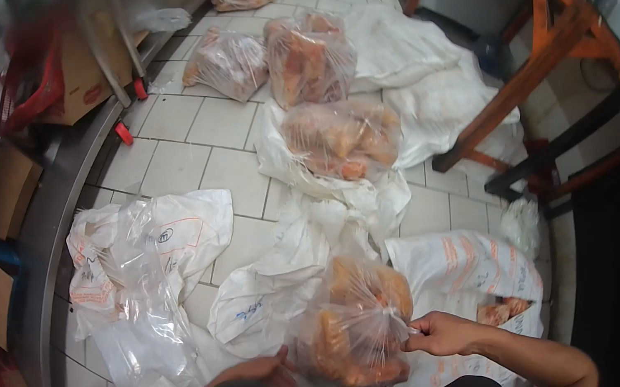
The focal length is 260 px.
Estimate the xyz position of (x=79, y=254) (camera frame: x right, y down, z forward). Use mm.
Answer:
(-614, 153, 451)

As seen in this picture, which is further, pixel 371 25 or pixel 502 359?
pixel 371 25

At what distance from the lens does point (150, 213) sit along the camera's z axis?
604 mm

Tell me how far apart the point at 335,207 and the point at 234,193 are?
30.3cm

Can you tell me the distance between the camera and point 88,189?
2.000ft

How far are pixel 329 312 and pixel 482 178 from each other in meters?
0.86

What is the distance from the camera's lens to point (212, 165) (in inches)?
28.88

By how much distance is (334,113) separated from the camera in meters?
0.66

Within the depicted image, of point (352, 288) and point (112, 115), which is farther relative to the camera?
point (112, 115)

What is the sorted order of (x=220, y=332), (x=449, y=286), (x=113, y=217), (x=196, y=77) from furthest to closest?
(x=196, y=77) → (x=449, y=286) → (x=113, y=217) → (x=220, y=332)

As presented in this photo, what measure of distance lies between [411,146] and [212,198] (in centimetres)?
64.0

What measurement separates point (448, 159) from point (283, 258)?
643 millimetres

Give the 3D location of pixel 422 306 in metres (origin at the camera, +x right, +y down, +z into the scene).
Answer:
(0.306, 0.301, 0.589)

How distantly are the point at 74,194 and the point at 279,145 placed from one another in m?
0.66

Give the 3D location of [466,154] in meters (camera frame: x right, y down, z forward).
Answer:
(0.533, -0.140, 0.742)

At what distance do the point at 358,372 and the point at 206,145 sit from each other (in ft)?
2.42

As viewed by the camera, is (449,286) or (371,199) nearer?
(371,199)

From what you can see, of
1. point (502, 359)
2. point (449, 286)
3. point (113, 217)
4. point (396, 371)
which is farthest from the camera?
point (449, 286)

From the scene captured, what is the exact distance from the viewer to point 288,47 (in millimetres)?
655

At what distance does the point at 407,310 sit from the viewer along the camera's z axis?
1.345 feet

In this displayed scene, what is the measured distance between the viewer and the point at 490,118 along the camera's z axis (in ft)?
1.86

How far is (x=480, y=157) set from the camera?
74.4cm

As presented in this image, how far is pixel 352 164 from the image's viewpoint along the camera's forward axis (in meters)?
0.59
